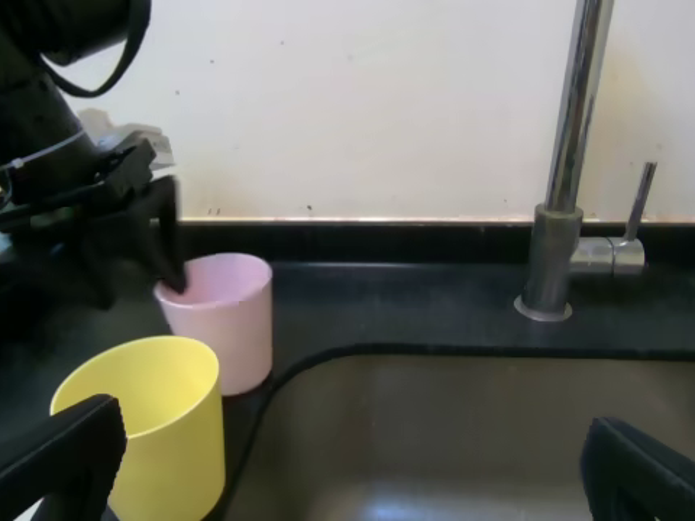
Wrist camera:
1. Which horizontal direction in the camera image points from the faucet toward the pink cup at [217, 316]: left or right?
Left
2. To hide the yellow cup at [157, 371], which half of the photo should you cover, the right or left?
Left
3. Imagine showing someone this image flipped left-to-right; which object would they see farther right, the faucet or the yellow cup at [157, 371]?
The yellow cup
